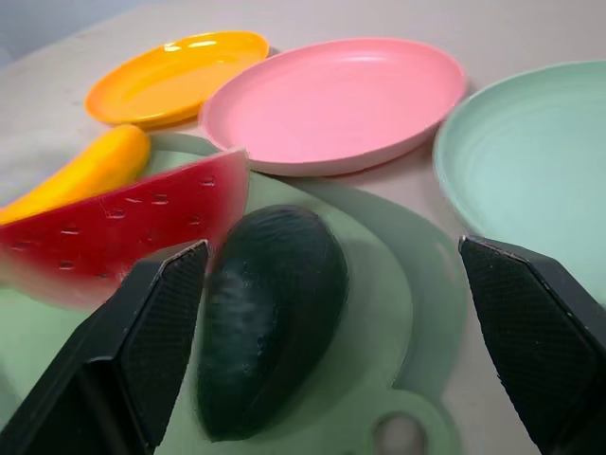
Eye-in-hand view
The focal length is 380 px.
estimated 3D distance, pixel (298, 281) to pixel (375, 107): 0.181 metres.
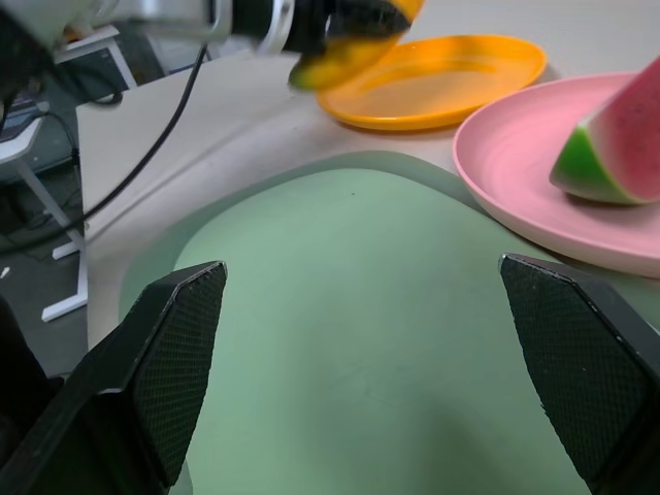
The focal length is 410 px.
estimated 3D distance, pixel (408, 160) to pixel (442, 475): 0.204 metres.
